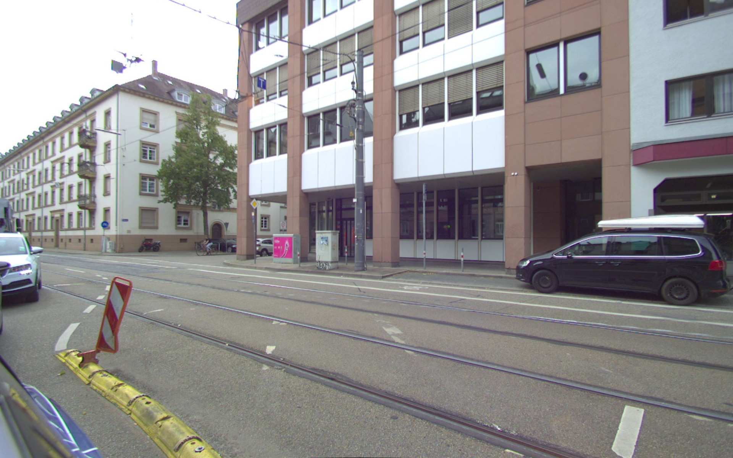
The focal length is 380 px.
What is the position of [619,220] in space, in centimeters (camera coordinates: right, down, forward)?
(655, -17, 966)

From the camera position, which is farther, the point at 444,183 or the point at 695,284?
the point at 444,183

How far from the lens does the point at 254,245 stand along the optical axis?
23.9 metres

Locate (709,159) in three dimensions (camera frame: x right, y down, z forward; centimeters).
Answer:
(951, -181, 1038)

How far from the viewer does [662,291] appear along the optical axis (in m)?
9.02

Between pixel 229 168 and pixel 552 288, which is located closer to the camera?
pixel 552 288

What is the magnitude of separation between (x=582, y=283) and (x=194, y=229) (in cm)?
3936

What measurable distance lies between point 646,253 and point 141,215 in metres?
40.0

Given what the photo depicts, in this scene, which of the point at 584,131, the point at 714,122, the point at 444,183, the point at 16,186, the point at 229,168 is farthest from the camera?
the point at 16,186

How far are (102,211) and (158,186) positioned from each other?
5930mm

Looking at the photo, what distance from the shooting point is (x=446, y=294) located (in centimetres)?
1011

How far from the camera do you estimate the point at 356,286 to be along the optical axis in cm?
1189

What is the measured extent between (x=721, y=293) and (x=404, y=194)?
14161mm

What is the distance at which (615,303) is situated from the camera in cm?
877

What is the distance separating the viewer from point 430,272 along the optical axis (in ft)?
49.7

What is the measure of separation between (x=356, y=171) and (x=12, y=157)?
7654cm

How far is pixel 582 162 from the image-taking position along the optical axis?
12.5m

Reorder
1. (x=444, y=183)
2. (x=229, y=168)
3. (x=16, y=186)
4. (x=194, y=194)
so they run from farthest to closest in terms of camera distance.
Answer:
(x=16, y=186)
(x=229, y=168)
(x=194, y=194)
(x=444, y=183)

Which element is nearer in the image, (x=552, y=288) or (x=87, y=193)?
(x=552, y=288)

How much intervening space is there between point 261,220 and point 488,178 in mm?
41733

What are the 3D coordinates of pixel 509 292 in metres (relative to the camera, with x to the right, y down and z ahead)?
(4.15, 1.77, 10.61)

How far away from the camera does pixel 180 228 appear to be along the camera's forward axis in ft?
132

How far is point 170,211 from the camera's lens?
129 feet
